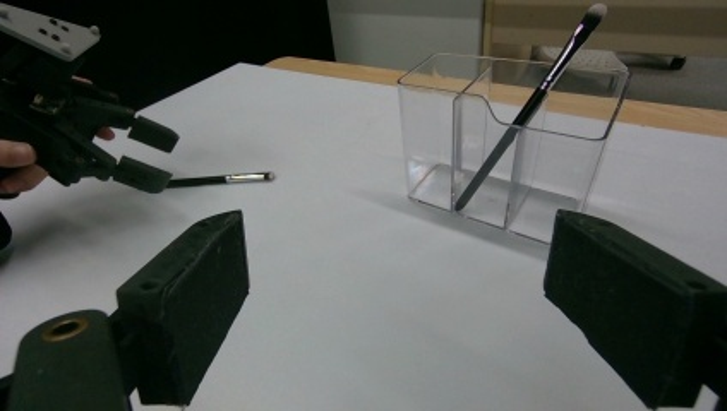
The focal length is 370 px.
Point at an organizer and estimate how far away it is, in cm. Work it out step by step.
Pixel: (516, 197)
Opposite edges: (403, 139), (601, 157)
Size in the image = √((601 − 403)² + (157 − 139)²) = 199 px
Actual size ≈ 12.5 cm
Depth = focal length × actual size / size in the image = 370 × 12.5 / 199 = 23.2 cm
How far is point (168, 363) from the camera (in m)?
0.064
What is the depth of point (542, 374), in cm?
19.0
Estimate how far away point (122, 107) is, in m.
0.340
